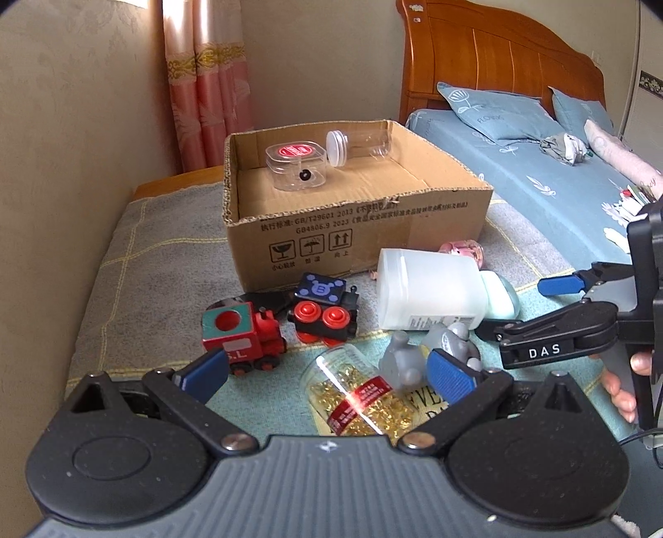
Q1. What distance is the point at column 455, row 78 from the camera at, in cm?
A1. 112.4 cm

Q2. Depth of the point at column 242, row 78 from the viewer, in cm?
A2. 88.7 cm

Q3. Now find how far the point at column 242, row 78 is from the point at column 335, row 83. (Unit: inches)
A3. 20.0 in

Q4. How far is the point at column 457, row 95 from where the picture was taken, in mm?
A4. 1085 mm

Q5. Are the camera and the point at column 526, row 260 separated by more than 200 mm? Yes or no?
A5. Yes

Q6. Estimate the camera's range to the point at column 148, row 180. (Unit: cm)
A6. 50.9 cm

